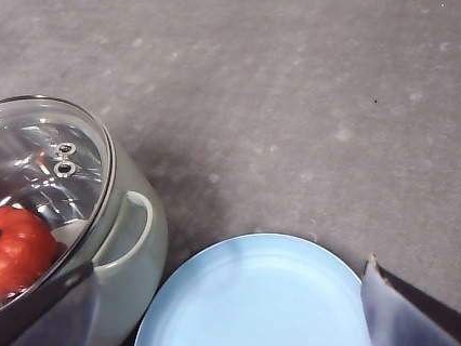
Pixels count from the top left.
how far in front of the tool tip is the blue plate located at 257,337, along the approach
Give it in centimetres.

approx. 21.3 cm

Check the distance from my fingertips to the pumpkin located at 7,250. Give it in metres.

approx. 0.325 m

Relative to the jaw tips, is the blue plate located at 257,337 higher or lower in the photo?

lower

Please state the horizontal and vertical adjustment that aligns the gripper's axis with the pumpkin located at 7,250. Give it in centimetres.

left: 18.2 cm and down: 12.6 cm

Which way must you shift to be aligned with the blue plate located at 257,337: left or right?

right

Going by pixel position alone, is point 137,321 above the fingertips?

no

